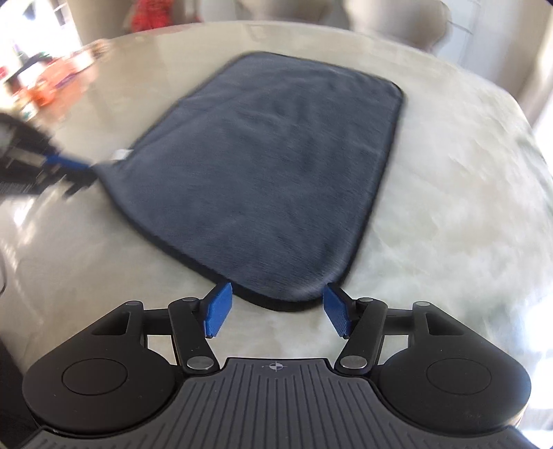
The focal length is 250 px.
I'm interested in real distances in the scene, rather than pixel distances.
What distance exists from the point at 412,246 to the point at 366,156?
103mm

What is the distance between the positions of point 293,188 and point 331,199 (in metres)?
0.04

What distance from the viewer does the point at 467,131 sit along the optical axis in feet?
0.76

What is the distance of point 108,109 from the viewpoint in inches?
13.45

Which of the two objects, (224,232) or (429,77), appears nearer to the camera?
(224,232)

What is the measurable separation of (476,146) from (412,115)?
89 mm

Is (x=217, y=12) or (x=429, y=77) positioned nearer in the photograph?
(x=429, y=77)

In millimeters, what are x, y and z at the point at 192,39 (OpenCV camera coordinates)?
(-200, -436, 467)

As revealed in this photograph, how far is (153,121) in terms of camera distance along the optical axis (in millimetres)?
310

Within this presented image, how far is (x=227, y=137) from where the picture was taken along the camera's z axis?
0.28 meters

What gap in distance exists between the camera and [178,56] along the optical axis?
1.377 ft

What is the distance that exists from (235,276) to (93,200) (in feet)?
0.63

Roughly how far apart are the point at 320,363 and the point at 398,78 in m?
0.39

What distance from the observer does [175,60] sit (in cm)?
40.9

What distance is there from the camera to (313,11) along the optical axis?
31.40 inches

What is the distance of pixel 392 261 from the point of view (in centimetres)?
18.3

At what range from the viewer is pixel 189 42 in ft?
1.50

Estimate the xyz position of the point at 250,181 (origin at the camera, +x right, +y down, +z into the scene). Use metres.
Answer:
(-0.026, -0.042, 0.242)

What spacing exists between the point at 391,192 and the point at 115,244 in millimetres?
256

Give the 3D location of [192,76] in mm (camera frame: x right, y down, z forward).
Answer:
(-143, -251, 366)

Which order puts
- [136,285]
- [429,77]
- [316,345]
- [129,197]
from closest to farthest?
[316,345] → [136,285] → [129,197] → [429,77]

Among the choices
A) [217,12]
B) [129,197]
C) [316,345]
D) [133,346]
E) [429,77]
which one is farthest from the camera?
[217,12]

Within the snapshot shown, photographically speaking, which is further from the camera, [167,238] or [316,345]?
[167,238]
